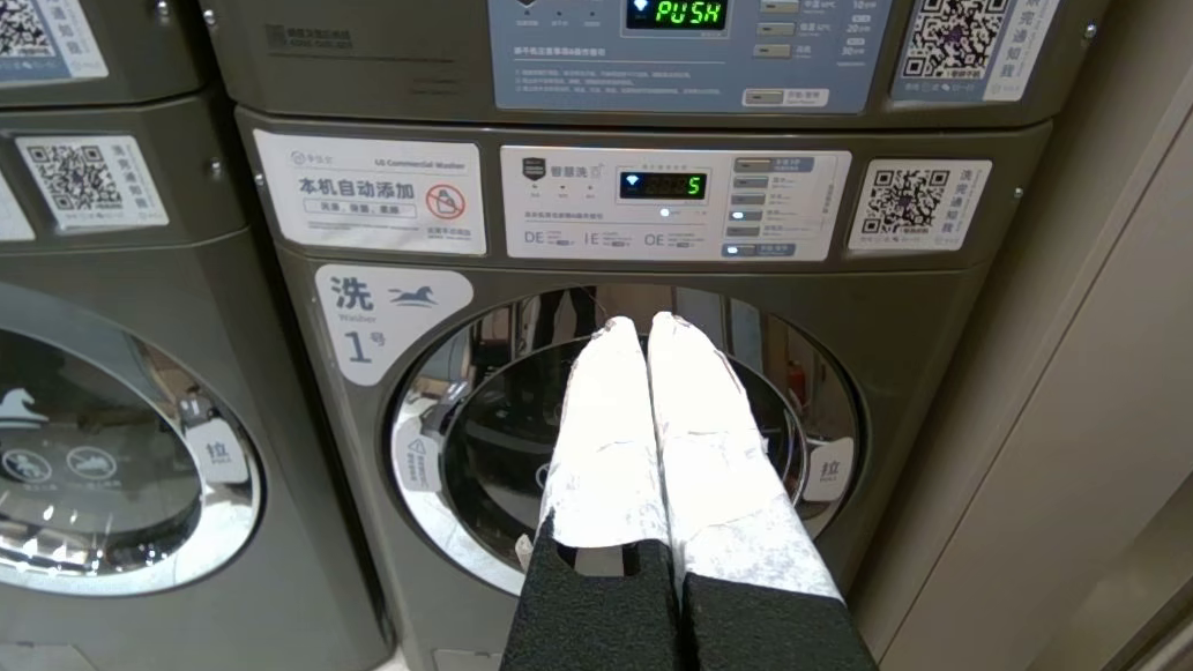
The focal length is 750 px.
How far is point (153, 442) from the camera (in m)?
0.868
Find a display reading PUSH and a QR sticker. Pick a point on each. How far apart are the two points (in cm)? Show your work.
Display reading PUSH: pixel (654, 9), depth ≈ 52.1 cm
QR sticker: pixel (921, 192), depth ≈ 62.5 cm
Difference across the image ≈ 25.4 cm
Depth difference = 62.5 - 52.1 = 10.4 cm
Total distance = √(difference across the image² + depth difference²) = √(25.4² + 10.4²) = 27.4 cm
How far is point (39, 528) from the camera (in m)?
0.962
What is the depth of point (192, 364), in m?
0.788
